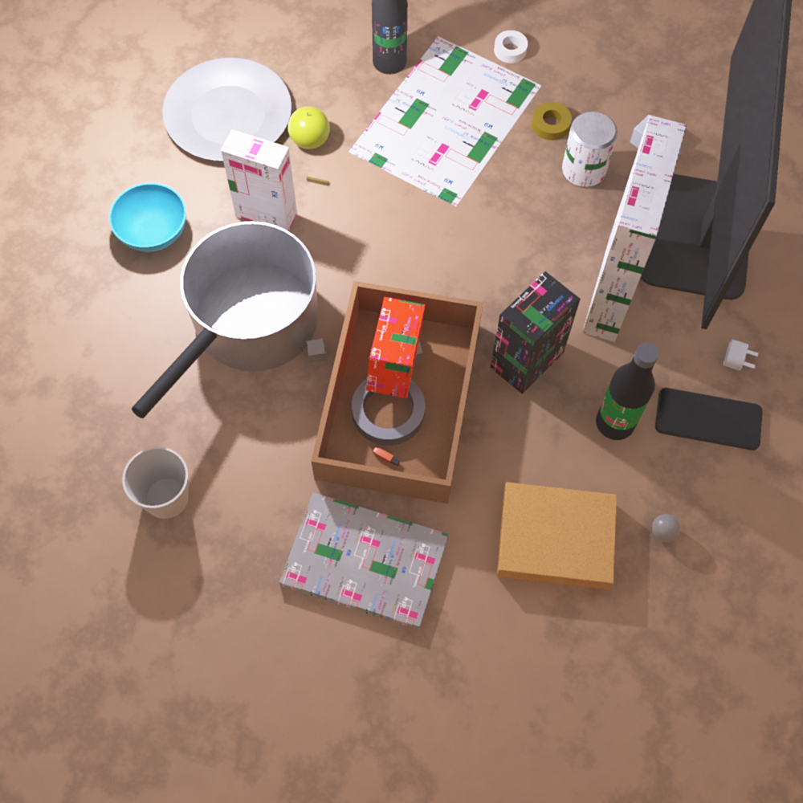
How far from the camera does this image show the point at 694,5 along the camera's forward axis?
2.040 m

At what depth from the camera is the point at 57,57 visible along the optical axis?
1.976m

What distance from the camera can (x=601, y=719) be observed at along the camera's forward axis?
1.513 m

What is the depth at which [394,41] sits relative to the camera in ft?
6.213

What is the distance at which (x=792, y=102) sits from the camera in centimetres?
195.0

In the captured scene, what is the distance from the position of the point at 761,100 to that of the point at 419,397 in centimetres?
62.7

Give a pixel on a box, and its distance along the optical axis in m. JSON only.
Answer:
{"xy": [634, 226], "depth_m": 1.481}

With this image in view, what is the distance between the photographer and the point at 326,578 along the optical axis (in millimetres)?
1573

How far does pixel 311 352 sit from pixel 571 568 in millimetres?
507

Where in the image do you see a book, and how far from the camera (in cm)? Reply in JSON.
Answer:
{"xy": [364, 560], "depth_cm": 158.4}

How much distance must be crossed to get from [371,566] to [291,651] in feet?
0.526

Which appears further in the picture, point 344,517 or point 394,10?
point 394,10

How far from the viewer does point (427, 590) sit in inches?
61.69

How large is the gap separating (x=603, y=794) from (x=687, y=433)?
0.538 meters

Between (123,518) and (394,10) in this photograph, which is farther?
(394,10)

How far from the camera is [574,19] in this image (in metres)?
2.023

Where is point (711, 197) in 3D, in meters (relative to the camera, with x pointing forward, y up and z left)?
(1.853, 0.337, -0.513)

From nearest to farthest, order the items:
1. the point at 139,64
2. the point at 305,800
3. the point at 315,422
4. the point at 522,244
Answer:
the point at 305,800 → the point at 315,422 → the point at 522,244 → the point at 139,64

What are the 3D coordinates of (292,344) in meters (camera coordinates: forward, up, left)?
(1.692, 0.086, 0.164)
